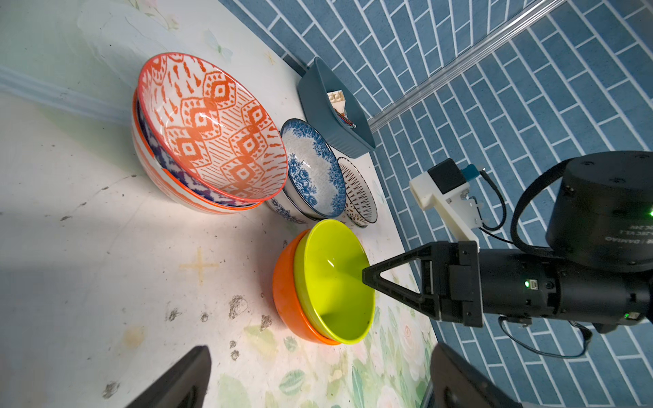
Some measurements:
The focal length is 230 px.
**Question:** I want to know how far the brown-patterned bowl at [358, 192] is from the camera. [m] A rough figure will do. Reply in plain English.
**Answer:** In this image, the depth of the brown-patterned bowl at [358, 192] is roughly 0.41 meters.

**Question:** What's the distance from my viewpoint to the point at [299, 332] in m? A rough figure will do. Reply in plain English.
**Answer:** Seen from the camera, the point at [299, 332] lies at a depth of 0.21 meters.

**Question:** depth from camera for the point at [294, 332]
[m] A rough figure will do. Reply in plain English.
**Answer:** Measured from the camera, the point at [294, 332] is 0.21 meters away.

**Question:** I want to know how far the brown-patterned bowl at [358, 192] is from the point at [417, 341]. [m] A rough figure will do. Reply in plain English.
**Answer:** Straight-line distance, the brown-patterned bowl at [358, 192] to the point at [417, 341]: 0.37 meters.

**Question:** How far into the scene is the point at [80, 117], counting from the camera in m? A rough figure will do. Reply in plain English.
**Answer:** The depth of the point at [80, 117] is 0.17 meters.

**Question:** Depth of the point at [109, 201] from the viewer in m? A rough figure will do. Reply in plain English.
**Answer:** The range from the camera to the point at [109, 201] is 0.16 meters.

**Question:** Is the separation between the point at [103, 165] and the camera under 0.1 meters? Return a boolean.
**Answer:** False

